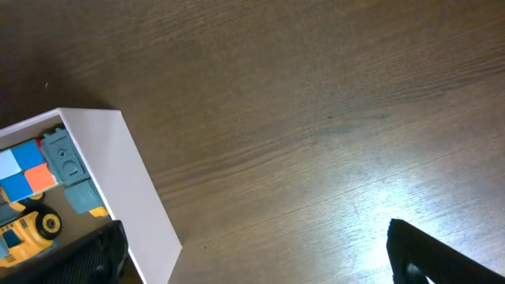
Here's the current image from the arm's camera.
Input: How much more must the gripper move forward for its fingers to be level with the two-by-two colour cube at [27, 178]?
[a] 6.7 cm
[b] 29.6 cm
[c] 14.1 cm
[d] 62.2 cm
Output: c
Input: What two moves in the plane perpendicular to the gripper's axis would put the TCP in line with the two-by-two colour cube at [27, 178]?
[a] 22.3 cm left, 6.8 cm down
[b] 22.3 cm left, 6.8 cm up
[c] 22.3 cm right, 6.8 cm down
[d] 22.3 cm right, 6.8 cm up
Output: a
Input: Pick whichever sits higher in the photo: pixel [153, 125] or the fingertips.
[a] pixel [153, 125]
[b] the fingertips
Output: a
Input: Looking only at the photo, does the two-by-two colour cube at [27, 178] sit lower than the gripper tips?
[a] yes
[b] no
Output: b
